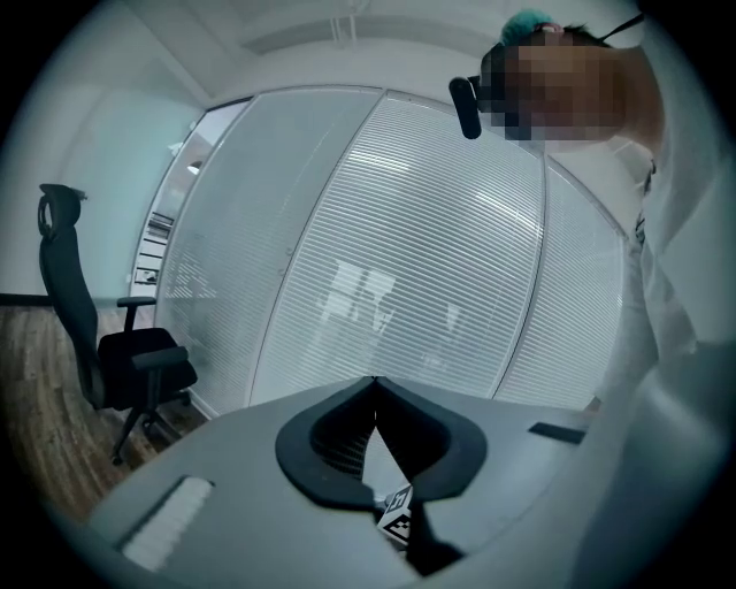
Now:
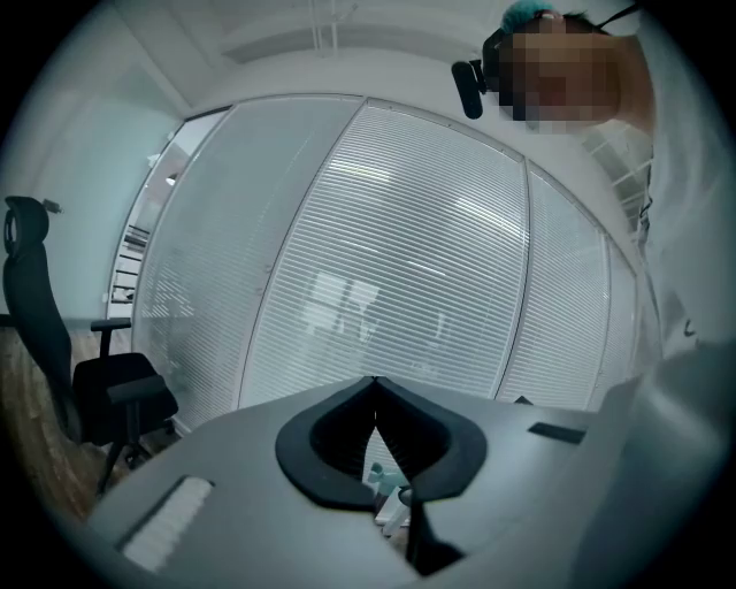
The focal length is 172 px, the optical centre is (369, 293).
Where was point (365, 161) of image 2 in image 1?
[384, 153]
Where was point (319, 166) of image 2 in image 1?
[339, 156]
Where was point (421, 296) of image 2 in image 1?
[434, 286]
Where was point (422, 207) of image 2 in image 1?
[439, 200]
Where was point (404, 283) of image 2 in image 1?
[418, 273]
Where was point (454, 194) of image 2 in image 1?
[472, 188]
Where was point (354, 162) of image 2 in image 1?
[373, 154]
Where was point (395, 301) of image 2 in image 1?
[408, 294]
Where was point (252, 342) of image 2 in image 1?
[270, 323]
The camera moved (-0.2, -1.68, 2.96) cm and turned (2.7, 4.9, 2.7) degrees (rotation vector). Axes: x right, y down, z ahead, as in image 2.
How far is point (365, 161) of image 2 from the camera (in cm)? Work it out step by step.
Same point in image 1: (384, 153)
Lens distortion: too large to triangulate
Depth ~ 71.8 cm
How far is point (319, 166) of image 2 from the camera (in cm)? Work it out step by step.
Same point in image 1: (339, 156)
Lens distortion: too large to triangulate
Depth ~ 70.9 cm
